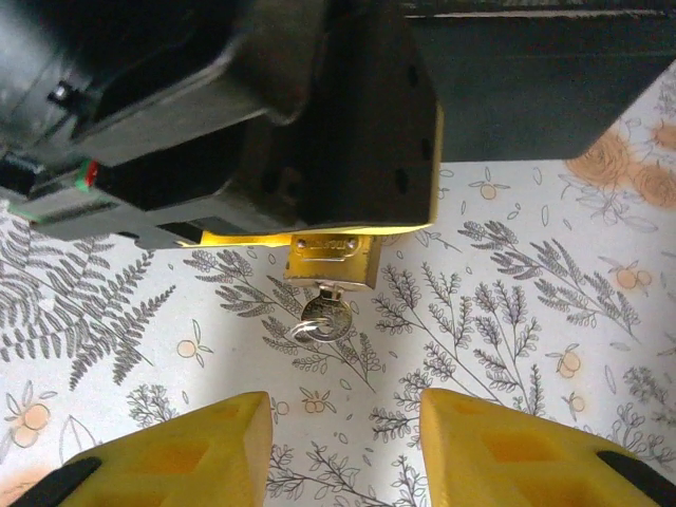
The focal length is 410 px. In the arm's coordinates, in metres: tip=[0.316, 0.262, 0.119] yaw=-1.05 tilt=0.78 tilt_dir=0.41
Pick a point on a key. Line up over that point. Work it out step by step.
Key: pixel (325, 318)
Where the gripper would land: (321, 403)
Gap right in the picture: about -0.003 m
Gap up in the picture: about 0.026 m
Picture right, in the arm's axes = (cos(yaw), sin(yaw)) = (cos(-1.05), sin(-1.05)) = (0.498, -0.867)
Picture up, in the arm's axes = (-sin(yaw), cos(yaw)) = (0.867, 0.498)
Move = gap right * picture right + gap up * picture up = -0.003 * (0.498, -0.867) + 0.026 * (0.867, 0.498) = (0.021, 0.016) m
New position = tip + move = (0.316, 0.262) + (0.021, 0.016) = (0.337, 0.278) m
Length of the move = sqrt(0.021^2 + 0.016^2) = 0.026 m
Lined up before the move (within 0.02 m)? 0.026 >= 0.02, so no
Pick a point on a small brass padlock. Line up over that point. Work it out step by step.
Small brass padlock: pixel (330, 259)
Where the gripper would land: (321, 403)
Gap right in the picture: about -0.002 m
Gap up in the picture: about 0.041 m
Picture right, in the arm's axes = (cos(yaw), sin(yaw)) = (cos(-1.05), sin(-1.05)) = (0.498, -0.867)
Picture up, in the arm's axes = (-sin(yaw), cos(yaw)) = (0.867, 0.498)
Move = gap right * picture right + gap up * picture up = -0.002 * (0.498, -0.867) + 0.041 * (0.867, 0.498) = (0.035, 0.022) m
New position = tip + move = (0.316, 0.262) + (0.035, 0.022) = (0.351, 0.284) m
Length of the move = sqrt(0.035^2 + 0.022^2) = 0.041 m
Lined up before the move (within 0.02 m)? 0.041 >= 0.02, so no
